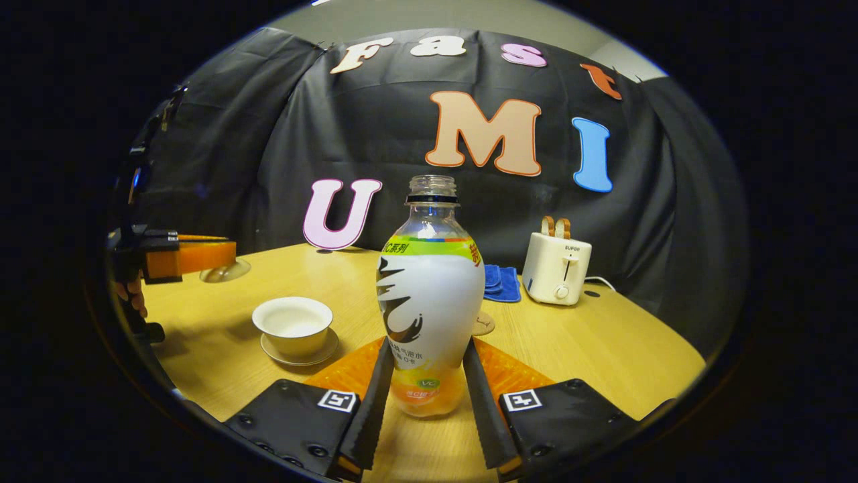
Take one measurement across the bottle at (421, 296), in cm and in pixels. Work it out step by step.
Actual size ≈ 5.5 cm
Edge pixels: (377, 296), (482, 296)
Size in pixels = 482 − 377 = 105 px
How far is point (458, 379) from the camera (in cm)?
12.3
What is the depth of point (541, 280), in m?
0.43
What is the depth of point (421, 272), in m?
0.10
